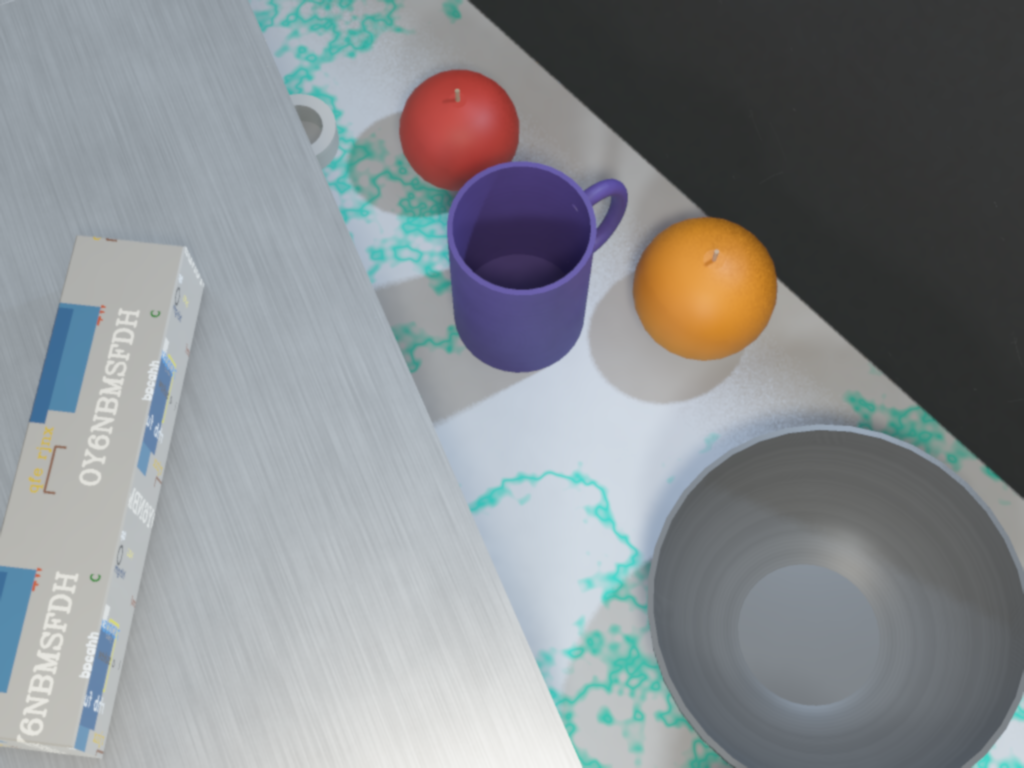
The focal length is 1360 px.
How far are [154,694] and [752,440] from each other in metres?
0.344

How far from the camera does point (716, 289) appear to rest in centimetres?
75.3

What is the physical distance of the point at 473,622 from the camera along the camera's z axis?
525 mm

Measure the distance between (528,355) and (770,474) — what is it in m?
0.154

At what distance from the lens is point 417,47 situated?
35.31 inches

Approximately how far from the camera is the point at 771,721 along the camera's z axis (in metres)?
0.734

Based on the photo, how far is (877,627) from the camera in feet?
2.484

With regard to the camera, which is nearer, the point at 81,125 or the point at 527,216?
the point at 81,125

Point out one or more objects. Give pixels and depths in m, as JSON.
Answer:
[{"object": "bowl", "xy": [838, 606], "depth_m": 0.761}, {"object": "mug", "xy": [525, 250], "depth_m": 0.833}]

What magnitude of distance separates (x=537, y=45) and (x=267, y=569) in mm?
741

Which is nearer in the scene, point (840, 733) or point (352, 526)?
point (352, 526)

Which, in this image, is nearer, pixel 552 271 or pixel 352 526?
pixel 352 526

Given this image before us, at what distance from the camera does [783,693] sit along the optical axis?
744mm

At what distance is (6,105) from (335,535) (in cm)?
25.2

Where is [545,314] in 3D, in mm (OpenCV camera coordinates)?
(18, -38, 740)

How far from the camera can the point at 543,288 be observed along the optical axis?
0.712 metres

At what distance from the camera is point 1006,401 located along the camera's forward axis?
973 mm

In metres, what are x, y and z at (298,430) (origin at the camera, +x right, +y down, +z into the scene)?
(-0.087, 0.019, 0.553)
